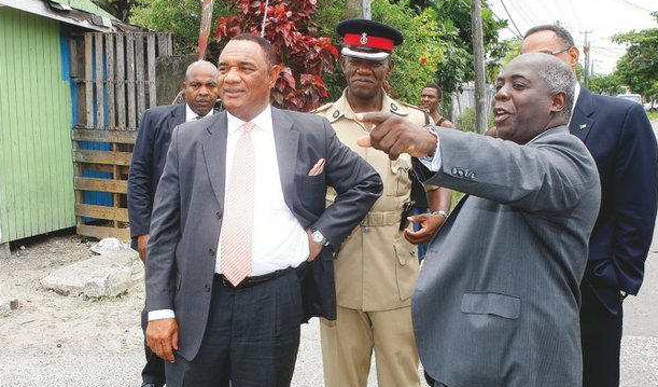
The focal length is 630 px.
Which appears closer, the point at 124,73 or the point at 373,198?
the point at 373,198

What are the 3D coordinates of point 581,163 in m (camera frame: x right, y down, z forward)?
(0.70, -0.08, 1.75)

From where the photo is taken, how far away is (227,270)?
7.98 feet

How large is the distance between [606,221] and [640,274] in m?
0.25

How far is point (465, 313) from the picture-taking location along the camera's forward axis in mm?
1897

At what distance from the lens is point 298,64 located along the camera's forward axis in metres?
6.68

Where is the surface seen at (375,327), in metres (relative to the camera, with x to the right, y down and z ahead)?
(0.23, 0.66, 3.13)

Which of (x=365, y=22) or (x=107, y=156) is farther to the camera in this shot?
(x=107, y=156)

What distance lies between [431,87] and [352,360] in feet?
16.2

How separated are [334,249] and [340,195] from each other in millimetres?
243

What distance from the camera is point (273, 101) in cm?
633

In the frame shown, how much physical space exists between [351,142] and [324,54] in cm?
367

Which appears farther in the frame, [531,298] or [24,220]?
[24,220]

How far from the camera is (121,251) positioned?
681 centimetres

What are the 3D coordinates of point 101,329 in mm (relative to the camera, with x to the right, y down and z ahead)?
(-1812, 1082, 5009)

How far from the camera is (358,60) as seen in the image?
3.16 meters

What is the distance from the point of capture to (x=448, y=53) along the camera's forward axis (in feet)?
41.1

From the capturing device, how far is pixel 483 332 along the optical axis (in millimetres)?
1859

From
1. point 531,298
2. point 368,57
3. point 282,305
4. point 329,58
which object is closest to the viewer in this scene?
point 531,298

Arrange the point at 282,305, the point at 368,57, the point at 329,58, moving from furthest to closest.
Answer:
the point at 329,58 → the point at 368,57 → the point at 282,305

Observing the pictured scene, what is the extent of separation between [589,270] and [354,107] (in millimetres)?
1372

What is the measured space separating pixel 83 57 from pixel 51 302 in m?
3.37

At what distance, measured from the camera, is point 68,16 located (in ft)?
23.5
